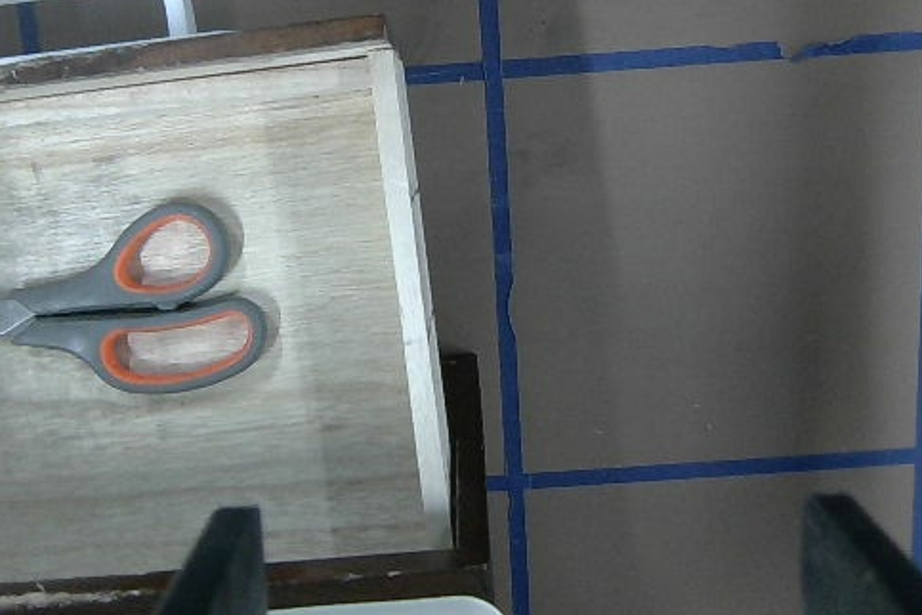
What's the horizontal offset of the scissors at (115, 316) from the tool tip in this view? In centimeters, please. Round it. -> Probably 16 cm left.
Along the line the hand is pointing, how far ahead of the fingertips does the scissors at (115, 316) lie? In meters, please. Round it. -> Close to 0.22 m.
